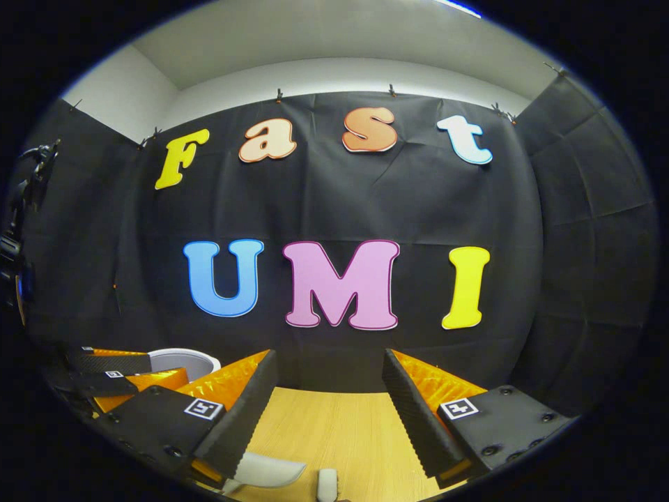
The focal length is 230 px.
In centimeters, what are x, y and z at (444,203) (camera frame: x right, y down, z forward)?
(24.0, -11.8, 43.1)

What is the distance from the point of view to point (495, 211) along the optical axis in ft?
1.34

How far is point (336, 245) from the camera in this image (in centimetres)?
44.5

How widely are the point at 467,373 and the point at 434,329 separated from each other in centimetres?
21.1

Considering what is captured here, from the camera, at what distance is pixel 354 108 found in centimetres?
46.9

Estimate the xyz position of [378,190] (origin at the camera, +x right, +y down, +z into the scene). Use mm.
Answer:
(92, -142, 440)

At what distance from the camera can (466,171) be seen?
16.95 inches

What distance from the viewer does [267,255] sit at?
0.47m

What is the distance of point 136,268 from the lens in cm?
50.8

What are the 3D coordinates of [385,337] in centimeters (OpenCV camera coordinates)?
(11.2, 21.2, 43.8)

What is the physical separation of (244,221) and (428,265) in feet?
1.37

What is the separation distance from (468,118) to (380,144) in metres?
0.32

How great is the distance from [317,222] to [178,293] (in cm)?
45.6

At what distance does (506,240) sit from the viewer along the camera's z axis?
40.4 centimetres

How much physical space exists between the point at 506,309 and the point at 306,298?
1.591 feet

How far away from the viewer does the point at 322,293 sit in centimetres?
45.2

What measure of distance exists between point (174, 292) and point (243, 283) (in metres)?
0.26

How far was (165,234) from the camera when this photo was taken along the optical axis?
0.52 m
